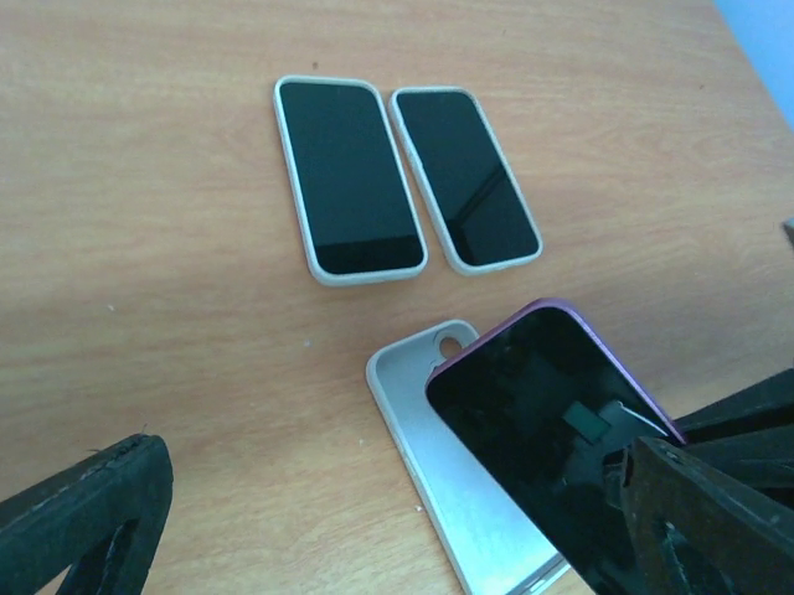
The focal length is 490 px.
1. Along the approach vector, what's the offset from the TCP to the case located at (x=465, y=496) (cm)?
12.1 cm
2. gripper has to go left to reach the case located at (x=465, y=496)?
Nope
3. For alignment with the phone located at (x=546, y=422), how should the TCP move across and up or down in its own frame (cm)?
Right 5.7 cm and down 5.2 cm
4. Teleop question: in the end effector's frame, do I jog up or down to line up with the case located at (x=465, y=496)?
Down
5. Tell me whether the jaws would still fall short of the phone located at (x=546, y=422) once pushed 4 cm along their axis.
Yep
